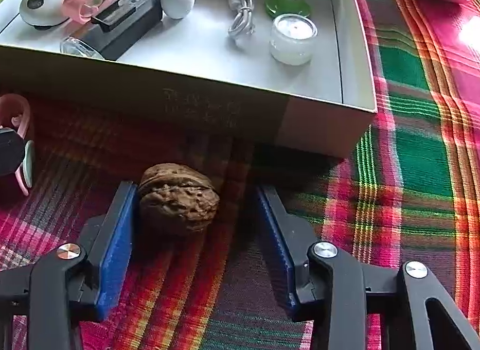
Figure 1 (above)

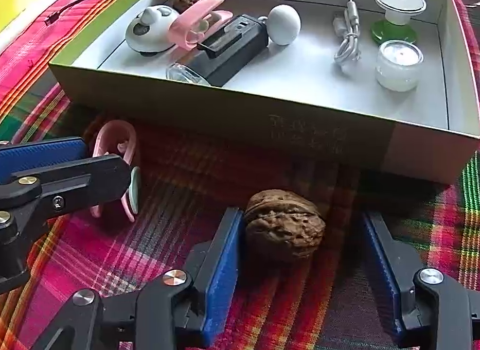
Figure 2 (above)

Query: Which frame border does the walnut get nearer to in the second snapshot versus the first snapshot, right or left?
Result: right
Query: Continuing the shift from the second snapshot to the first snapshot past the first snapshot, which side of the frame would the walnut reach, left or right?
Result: left
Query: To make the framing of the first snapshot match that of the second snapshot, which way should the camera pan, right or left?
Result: left
